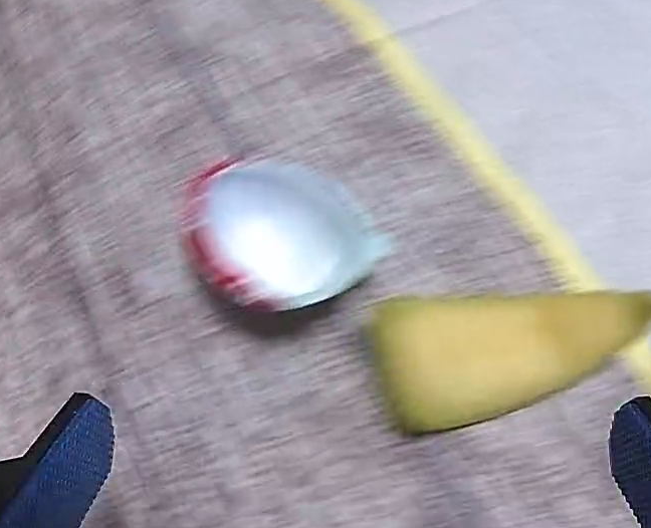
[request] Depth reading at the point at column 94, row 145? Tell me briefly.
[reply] Depth: 10.1 inches.
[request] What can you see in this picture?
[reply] shiny oval object with red edge, yellowish wedge-shaped object, blue gripper tips, grayish cloth-like surface, yellow strip, white area
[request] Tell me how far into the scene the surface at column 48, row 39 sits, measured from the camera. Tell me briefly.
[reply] Close to 11.6 inches.
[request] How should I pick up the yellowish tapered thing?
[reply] gently, across its narrower part
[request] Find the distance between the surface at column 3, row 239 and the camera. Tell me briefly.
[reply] 9.2 inches.
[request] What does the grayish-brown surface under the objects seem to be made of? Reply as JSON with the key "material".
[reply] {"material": "woven fabric"}
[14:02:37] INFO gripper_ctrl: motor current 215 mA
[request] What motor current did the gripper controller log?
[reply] The gripper controller logged a motor current of 215 mA.
